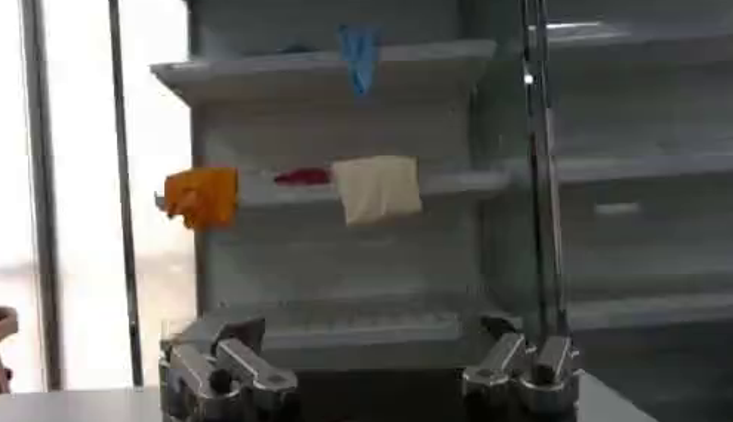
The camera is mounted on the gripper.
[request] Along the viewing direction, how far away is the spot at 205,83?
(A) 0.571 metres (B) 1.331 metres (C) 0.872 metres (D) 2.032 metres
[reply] (B) 1.331 metres
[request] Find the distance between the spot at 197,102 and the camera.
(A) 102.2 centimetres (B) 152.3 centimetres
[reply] (B) 152.3 centimetres
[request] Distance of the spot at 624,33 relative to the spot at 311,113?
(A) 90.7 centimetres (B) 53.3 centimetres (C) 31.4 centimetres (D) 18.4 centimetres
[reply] (A) 90.7 centimetres
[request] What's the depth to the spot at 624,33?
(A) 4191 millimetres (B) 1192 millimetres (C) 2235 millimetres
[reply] (B) 1192 millimetres
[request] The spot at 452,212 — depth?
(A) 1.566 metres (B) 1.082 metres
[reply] (A) 1.566 metres
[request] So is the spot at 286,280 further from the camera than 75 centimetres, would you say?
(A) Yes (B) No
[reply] (A) Yes
